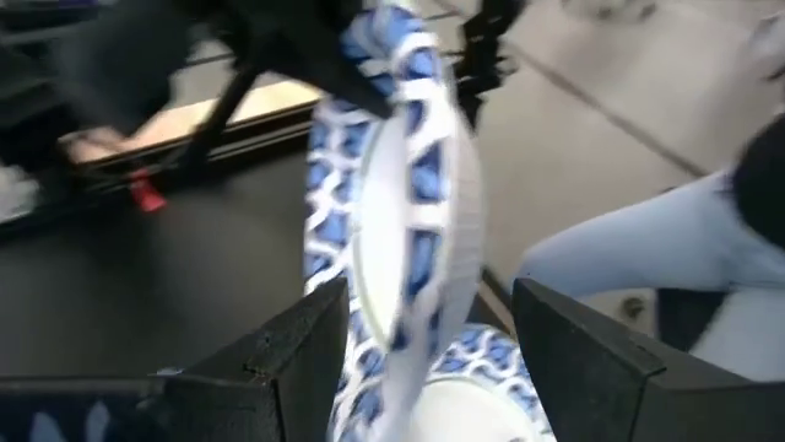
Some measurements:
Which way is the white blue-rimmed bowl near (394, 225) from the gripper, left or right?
Left, that's it.
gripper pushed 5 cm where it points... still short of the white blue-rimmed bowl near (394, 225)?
yes
